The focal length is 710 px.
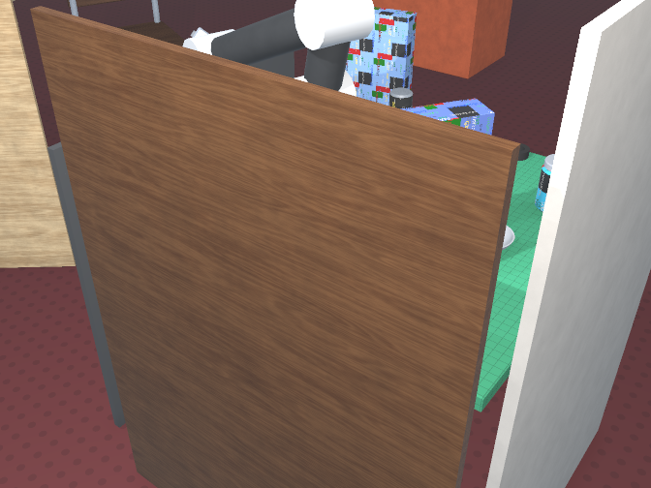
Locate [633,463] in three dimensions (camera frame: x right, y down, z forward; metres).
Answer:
(0.796, 0.568, 1.859)

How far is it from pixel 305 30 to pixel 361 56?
424 millimetres

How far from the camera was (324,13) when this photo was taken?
1274 millimetres

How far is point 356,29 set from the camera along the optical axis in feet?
4.356

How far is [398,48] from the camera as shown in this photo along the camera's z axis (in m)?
1.685

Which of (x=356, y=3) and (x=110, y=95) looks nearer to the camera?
(x=110, y=95)

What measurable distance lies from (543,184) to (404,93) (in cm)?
39.5

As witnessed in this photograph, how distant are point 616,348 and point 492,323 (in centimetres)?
62.6

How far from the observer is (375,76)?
1749 millimetres

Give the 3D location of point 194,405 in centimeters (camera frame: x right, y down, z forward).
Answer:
(-26.8, 33.0, 144.3)

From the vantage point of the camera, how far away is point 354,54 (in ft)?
5.724

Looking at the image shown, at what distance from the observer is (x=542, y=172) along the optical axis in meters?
1.418

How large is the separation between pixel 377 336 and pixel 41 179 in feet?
5.679

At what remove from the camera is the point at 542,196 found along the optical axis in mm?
1435

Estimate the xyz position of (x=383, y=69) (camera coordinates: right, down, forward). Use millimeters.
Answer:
(140, -425, 1730)

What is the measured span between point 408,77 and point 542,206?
502mm

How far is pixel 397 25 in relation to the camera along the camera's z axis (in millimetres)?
1656

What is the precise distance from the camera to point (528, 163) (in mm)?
1630

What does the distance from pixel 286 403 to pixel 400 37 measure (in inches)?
35.95

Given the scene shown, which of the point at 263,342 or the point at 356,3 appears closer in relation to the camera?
the point at 263,342
